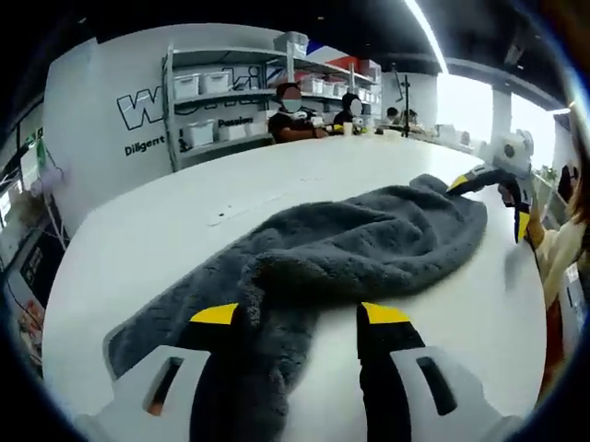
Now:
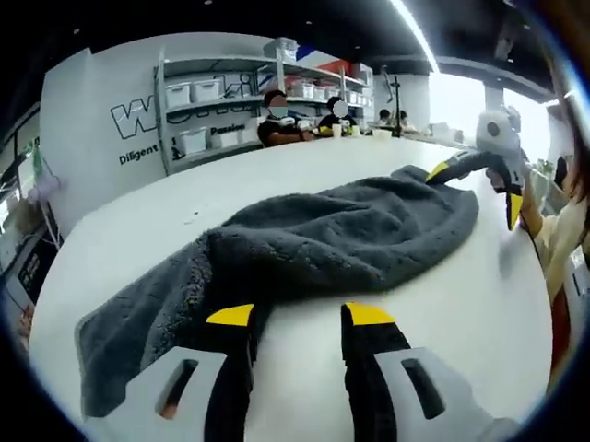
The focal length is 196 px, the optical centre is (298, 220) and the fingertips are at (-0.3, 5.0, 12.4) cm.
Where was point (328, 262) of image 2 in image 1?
[369, 275]
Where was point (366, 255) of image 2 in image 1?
[398, 265]
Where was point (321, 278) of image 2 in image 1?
[361, 289]
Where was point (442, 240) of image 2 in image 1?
[458, 251]
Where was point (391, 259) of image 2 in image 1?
[417, 268]
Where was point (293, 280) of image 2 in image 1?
[334, 291]
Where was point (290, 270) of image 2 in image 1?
[336, 284]
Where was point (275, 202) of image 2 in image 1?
[307, 209]
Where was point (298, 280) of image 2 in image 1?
[339, 291]
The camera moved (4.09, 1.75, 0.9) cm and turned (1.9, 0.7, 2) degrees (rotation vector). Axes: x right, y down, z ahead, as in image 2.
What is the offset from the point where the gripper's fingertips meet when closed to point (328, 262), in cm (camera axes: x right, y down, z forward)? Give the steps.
In image 1: (369, 275)
Lens distortion: too large to triangulate
Depth ~ 16.0 cm
Right of the camera = (x - centre x) * depth / focal length = (328 - 298) * 16.0 / 196 = 2.4 cm
Down from the camera = (y - centre y) * depth / focal length = (262 - 220) * 16.0 / 196 = 3.4 cm
From the fingertips = (right, down, depth) - fingertips = (2.4, 3.4, 16.0) - (-0.3, 5.0, 12.4) = (2.7, -1.6, 3.6) cm
Would closing now pinch that exact spot? no
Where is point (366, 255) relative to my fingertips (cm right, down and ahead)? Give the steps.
In image 1: (398, 265)
Lens distortion: too large to triangulate
Depth ~ 18.2 cm
Right of the camera ~ 6.7 cm
Down from the camera ~ 3.4 cm
From the fingertips = (right, down, depth) - fingertips = (6.7, 3.4, 18.2) - (-0.3, 5.0, 12.4) = (7.0, -1.6, 5.8) cm
Would closing now pinch that exact spot? no
